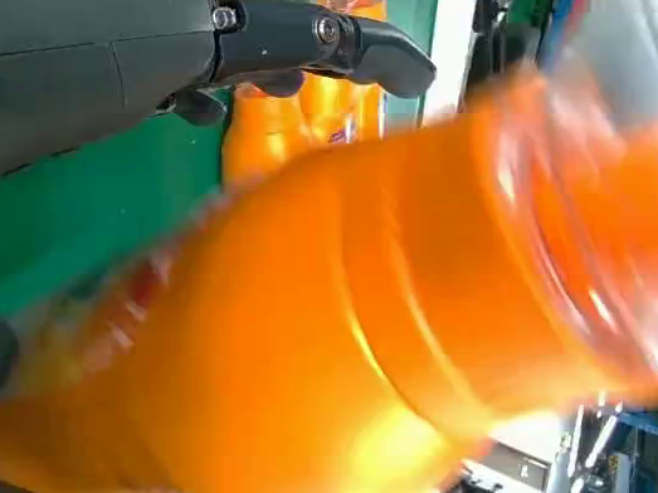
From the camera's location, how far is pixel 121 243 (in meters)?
0.343

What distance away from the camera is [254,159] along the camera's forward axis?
397 millimetres

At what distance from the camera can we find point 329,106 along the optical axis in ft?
1.466

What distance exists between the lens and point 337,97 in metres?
0.454

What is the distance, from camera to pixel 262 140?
0.390 m
